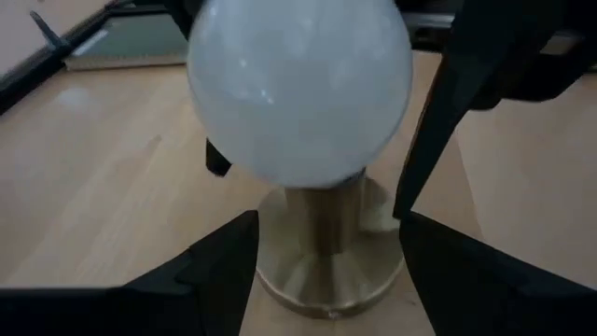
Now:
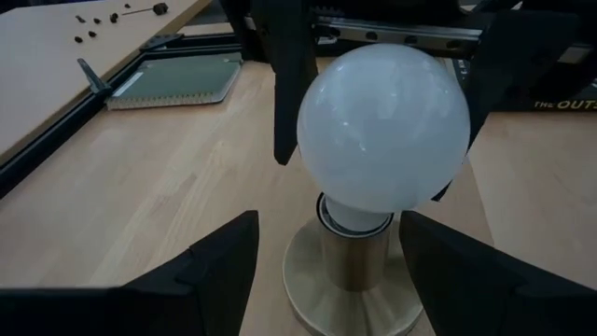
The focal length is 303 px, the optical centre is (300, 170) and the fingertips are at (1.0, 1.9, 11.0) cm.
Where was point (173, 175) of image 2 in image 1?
[136, 139]
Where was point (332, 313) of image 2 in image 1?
[304, 280]
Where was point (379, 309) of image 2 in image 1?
[352, 273]
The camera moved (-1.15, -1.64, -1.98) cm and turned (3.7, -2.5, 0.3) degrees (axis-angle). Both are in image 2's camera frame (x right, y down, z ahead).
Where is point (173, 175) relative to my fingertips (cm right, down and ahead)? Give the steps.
In image 1: (136, 139)
Lens distortion: small
Corrected for the turn = (136, 139) rotated by (-3.7, 2.5, -0.3) degrees = (153, 160)
Disparity in x = 153 - 173 = -20 px
Pixels from centre = 153 - 300 = -147 px
Depth = (focal length × move right - pixels from centre × move ahead) / disparity = (303 × (-1.15) - (-147) × (-1.98)) / (-20) = (-348.45 - 291.06) / (-20) = -639.51 / (-20) = 32.0 cm
Right of the camera = (x - centre x) × depth / focal length = (173 - 300) × 32.0 / 303 = -13.4 cm
Down from the camera = (y - centre y) × depth / focal length = (175 - 170) × 32.0 / 303 = 0.5 cm
From the fingertips = (right, down, depth) - fingertips = (-13.4, 0.5, 32.0) - (1.0, 1.9, 11.0) = (-14.4, -1.4, 21.0) cm
Is that point where the fingertips would close? no
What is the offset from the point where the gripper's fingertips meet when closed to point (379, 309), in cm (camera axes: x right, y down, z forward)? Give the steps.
In image 1: (352, 273)
Lens distortion: small
Corrected for the turn = (352, 273) rotated by (-3.7, 2.5, -0.3) degrees = (368, 296)
Disparity in y = 296 - 309 = -13 px
Pixels from centre = 296 - 170 = 126 px
Depth = (focal length × move down - pixels from centre × move ahead) / disparity = (303 × (-1.64) - 126 × (-1.98)) / (-13) = (-496.92 - (-249.48)) / (-13) = -247.44 / (-13) = 19.0 cm
Right of the camera = (x - centre x) × depth / focal length = (379 - 300) × 19.0 / 303 = 5.0 cm
Down from the camera = (y - centre y) × depth / focal length = (309 - 170) × 19.0 / 303 = 8.7 cm
From the fingertips = (right, down, depth) - fingertips = (5.0, 8.7, 19.0) - (1.0, 1.9, 11.0) = (4.0, 6.8, 8.0) cm
Is that point where the fingertips would close? no
